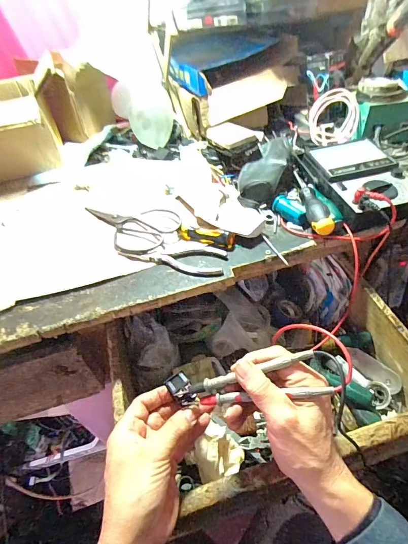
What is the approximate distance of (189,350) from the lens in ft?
1.72

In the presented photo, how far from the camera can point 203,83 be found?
0.61 m

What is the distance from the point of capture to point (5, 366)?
16.76 inches

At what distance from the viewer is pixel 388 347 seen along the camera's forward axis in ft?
1.51

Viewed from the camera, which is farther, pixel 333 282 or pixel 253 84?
pixel 253 84

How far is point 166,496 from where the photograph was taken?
0.960 feet

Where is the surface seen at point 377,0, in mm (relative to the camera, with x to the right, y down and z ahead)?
(316, -495, 585)

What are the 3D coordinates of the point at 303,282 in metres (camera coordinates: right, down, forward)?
(0.177, 0.019, 0.572)

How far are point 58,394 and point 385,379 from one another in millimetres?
491

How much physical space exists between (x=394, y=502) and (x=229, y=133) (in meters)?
0.81

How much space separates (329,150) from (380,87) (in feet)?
0.48

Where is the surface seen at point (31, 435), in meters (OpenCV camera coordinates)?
(-0.422, 0.400, 0.785)

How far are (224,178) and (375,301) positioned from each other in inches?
12.22

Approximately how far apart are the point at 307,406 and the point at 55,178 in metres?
0.63

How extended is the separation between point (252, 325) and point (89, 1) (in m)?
0.80

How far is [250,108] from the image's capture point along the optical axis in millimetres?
639

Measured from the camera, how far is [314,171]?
50.4cm

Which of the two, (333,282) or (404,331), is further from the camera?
(333,282)

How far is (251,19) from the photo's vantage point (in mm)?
555

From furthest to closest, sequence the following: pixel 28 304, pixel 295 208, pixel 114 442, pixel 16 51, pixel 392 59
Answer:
pixel 16 51, pixel 392 59, pixel 295 208, pixel 28 304, pixel 114 442

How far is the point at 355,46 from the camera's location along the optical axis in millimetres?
648

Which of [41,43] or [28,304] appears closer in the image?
[28,304]

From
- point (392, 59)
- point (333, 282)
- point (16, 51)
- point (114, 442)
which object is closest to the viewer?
point (114, 442)
